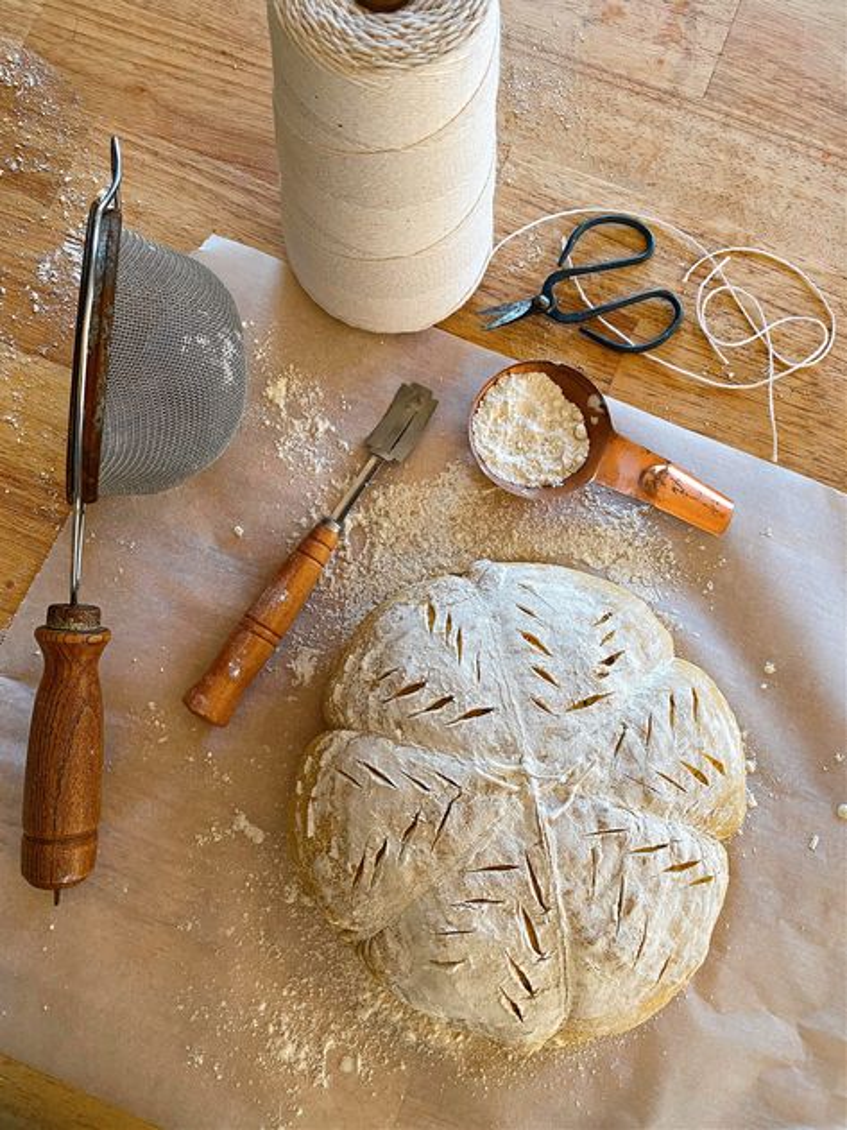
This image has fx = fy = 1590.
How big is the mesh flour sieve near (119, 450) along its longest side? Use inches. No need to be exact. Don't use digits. thirteen inches
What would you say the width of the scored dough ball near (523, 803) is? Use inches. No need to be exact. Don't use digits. eight inches
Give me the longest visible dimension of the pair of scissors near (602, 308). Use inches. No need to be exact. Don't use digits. four inches
